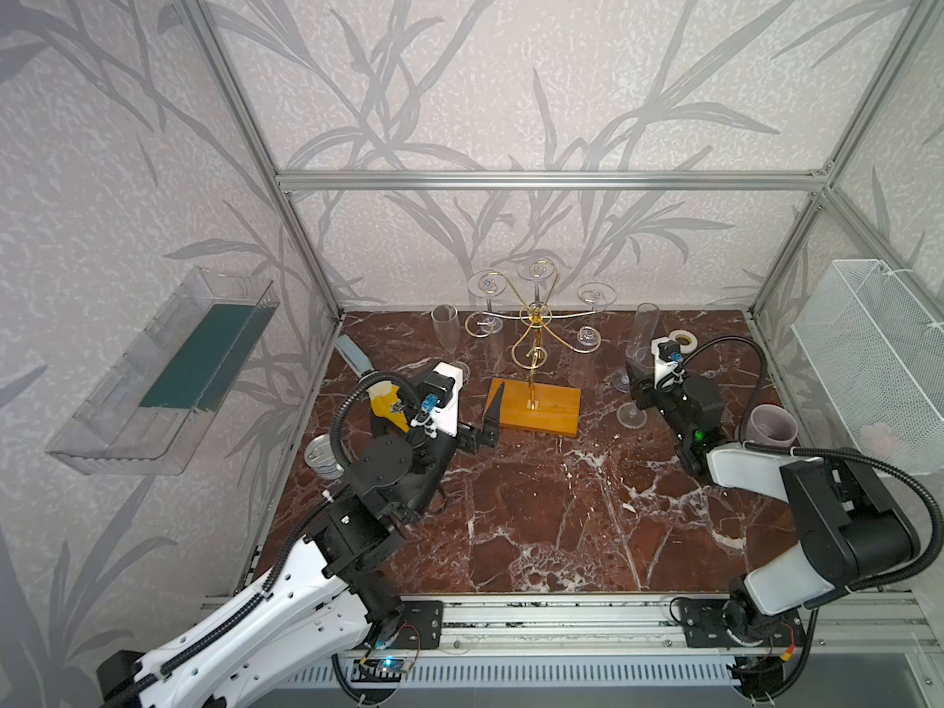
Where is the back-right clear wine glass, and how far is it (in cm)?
(596, 295), 80.2 cm
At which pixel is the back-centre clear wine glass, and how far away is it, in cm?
(540, 271), 82.6 cm
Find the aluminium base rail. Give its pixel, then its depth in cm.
(519, 625), 76.7 cm
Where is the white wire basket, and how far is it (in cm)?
(926, 404), 61.6 cm
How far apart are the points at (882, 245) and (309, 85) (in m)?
1.12
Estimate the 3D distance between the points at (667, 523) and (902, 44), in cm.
95.0
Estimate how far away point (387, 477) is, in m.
0.45
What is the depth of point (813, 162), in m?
0.96
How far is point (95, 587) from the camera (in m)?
0.59
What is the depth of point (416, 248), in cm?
112.7
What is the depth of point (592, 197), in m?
1.03
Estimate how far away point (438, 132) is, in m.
0.91
